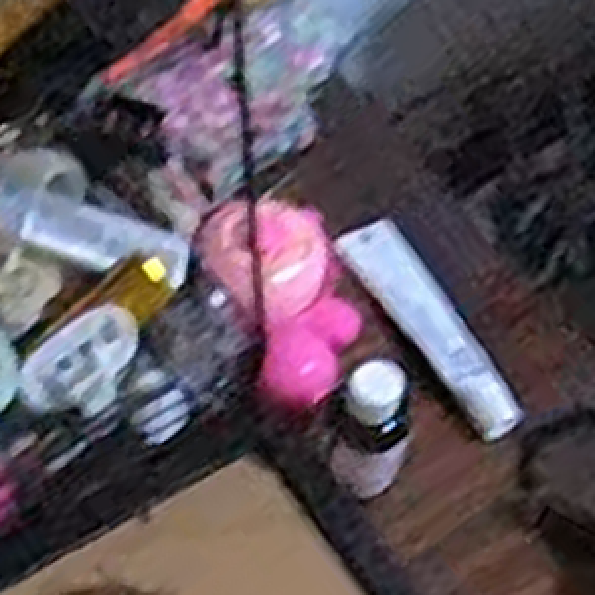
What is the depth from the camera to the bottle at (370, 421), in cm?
56.5
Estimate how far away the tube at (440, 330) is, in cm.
63.8
